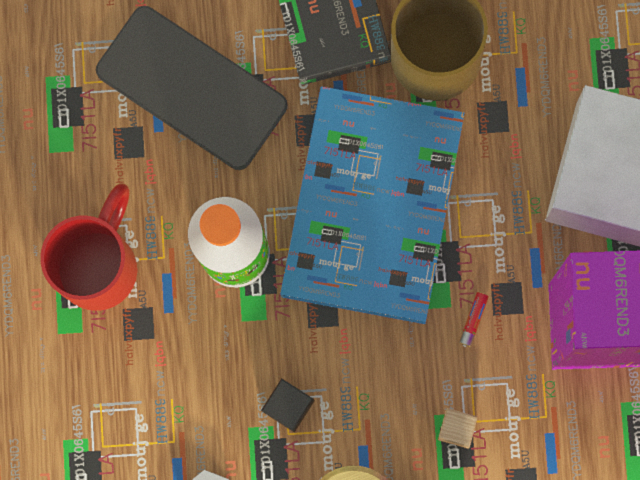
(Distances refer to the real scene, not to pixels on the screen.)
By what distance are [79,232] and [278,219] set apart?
0.163m

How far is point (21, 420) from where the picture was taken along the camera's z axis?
5.476 ft

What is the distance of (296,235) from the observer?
1.660m

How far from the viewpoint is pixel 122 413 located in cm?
166.8

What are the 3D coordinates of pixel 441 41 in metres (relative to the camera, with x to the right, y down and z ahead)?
(0.101, -0.165, 1.698)

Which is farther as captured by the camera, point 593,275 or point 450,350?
point 450,350

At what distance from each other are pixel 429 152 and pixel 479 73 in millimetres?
86

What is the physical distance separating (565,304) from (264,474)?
0.298 m

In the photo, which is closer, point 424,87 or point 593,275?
point 593,275

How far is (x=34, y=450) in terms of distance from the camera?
5.464 feet

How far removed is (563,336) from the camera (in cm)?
155.2

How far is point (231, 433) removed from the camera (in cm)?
166.3

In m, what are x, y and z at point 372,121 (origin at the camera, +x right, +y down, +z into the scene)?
(0.043, -0.097, 1.671)

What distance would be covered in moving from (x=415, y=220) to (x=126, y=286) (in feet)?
0.785

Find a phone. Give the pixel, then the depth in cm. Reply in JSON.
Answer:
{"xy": [191, 87], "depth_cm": 169.5}

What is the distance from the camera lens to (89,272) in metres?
1.680

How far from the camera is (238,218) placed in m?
1.519

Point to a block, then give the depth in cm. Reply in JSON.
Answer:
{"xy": [457, 428], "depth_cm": 163.3}
